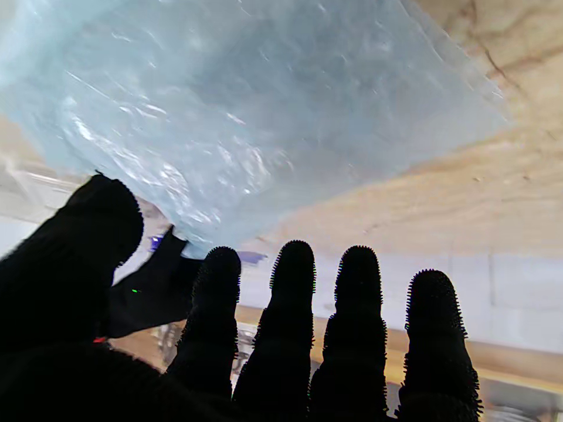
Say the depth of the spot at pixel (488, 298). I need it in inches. The depth is 17.4 in.
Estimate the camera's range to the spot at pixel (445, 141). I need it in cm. Roughly 17.8 cm.
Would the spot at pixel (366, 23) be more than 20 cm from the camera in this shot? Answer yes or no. no
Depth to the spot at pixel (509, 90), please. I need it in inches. About 5.3 in.
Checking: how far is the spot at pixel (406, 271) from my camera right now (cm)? About 52.7 cm from the camera.
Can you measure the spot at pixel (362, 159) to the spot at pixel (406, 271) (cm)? About 37.9 cm.
